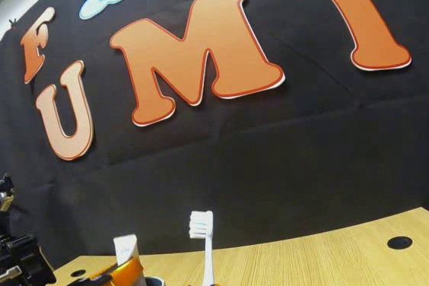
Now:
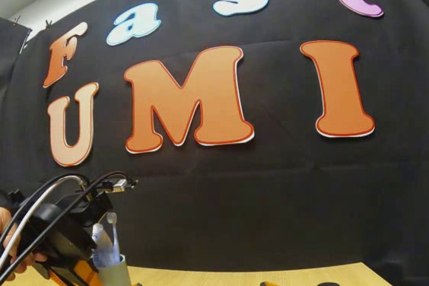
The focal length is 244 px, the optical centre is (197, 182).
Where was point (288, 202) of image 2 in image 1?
[339, 152]
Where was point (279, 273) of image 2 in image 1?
[338, 232]
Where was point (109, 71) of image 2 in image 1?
[92, 44]
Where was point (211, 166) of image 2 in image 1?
[241, 123]
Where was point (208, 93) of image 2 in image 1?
[216, 40]
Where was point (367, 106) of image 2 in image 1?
[396, 36]
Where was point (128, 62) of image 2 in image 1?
[112, 30]
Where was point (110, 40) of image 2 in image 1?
[84, 15]
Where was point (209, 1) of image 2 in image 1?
out of view
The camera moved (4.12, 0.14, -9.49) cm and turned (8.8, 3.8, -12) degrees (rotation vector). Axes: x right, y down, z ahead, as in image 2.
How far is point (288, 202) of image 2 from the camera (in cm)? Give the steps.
In image 1: (339, 152)
Lens distortion: too large to triangulate
Depth ≈ 52.2 cm
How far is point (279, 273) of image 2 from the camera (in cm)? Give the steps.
In image 1: (338, 232)
Lens distortion: too large to triangulate
Depth ≈ 53.4 cm
